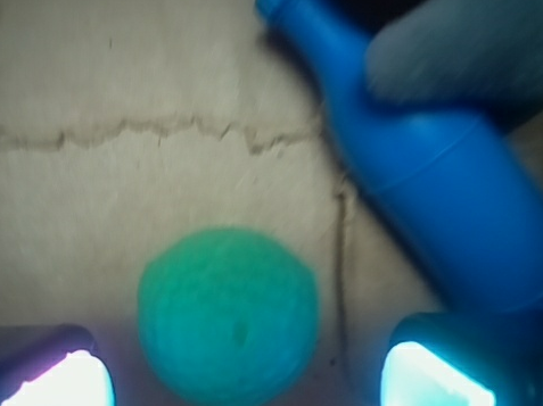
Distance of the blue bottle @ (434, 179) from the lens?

Approx. 87 mm

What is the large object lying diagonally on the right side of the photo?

It is a blue bottle.

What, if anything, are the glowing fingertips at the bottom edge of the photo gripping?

Nothing

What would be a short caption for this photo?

Green ball and blue bottle on a creased surface

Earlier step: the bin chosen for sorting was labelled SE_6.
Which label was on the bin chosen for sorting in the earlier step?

The chosen bin was labelled SE_6.

